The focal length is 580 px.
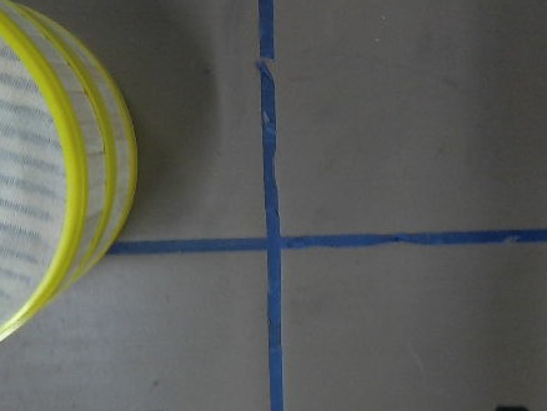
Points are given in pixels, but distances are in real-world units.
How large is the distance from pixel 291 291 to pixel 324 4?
207 mm

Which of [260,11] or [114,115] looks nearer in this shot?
[114,115]

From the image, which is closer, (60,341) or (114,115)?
(114,115)

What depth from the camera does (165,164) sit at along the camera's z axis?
420 mm

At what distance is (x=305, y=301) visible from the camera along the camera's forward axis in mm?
437

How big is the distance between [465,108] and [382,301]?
6.06 inches

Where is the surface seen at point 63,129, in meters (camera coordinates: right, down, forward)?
(-0.106, -0.038, 0.294)

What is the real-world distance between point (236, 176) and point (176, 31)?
0.108m

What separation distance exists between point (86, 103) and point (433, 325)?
0.962 ft

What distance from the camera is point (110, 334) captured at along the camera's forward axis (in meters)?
0.442

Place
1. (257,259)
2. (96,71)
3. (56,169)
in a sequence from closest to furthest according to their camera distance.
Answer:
(56,169), (96,71), (257,259)

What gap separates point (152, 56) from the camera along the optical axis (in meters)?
0.408

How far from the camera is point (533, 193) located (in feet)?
1.385

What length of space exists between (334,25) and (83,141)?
194 mm

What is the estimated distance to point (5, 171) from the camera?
335 millimetres

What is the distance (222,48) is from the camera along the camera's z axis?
407mm

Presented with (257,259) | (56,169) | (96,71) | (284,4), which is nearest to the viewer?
(56,169)

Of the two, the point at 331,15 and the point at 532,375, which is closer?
the point at 331,15

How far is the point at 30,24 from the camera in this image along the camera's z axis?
0.321 metres

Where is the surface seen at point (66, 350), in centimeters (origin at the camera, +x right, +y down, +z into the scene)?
(-15.8, 11.1, 44.4)

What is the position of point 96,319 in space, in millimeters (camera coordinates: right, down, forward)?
(-134, 86, 440)

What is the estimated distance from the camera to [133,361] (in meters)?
0.445

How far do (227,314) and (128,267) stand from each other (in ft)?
0.270
